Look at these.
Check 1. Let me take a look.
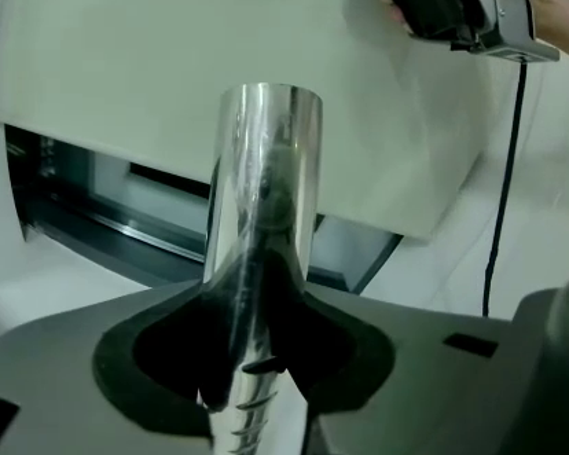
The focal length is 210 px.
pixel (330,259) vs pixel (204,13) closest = pixel (204,13)
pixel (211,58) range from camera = 12 cm
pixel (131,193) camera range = 48 cm
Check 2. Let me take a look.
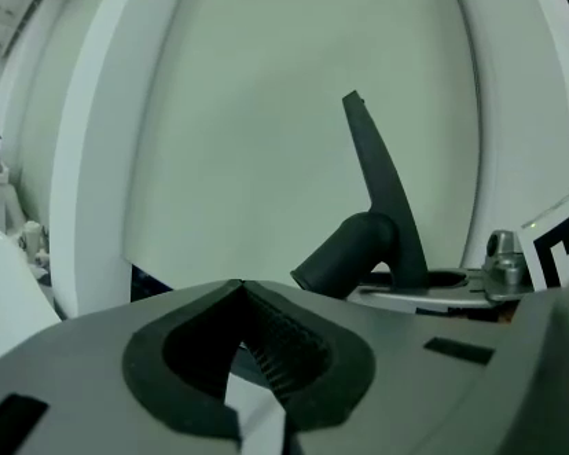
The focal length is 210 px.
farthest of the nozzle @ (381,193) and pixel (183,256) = pixel (183,256)
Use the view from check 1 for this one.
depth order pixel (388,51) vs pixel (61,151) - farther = pixel (61,151)
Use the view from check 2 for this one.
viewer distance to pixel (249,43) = 37 cm
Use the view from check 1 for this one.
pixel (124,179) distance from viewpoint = 46 cm
